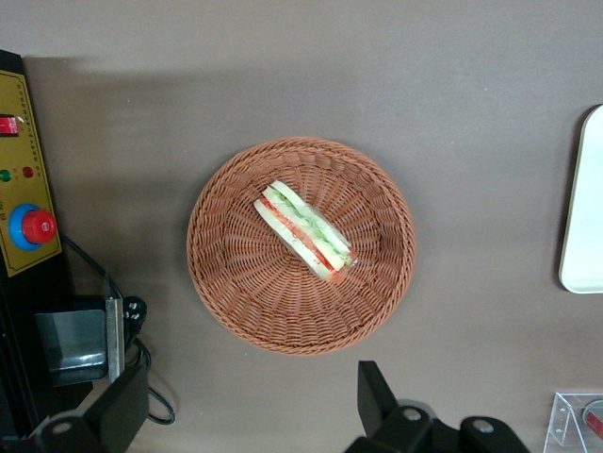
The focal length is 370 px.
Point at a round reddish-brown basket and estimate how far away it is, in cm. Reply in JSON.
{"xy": [218, 274], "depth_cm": 50.3}
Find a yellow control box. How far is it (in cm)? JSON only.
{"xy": [24, 189], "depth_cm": 44.1}
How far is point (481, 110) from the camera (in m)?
0.475
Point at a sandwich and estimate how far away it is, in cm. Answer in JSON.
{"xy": [303, 231], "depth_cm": 41.8}
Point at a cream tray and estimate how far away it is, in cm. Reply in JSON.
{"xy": [586, 202], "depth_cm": 49.9}
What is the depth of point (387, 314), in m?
0.485
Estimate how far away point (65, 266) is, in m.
0.515
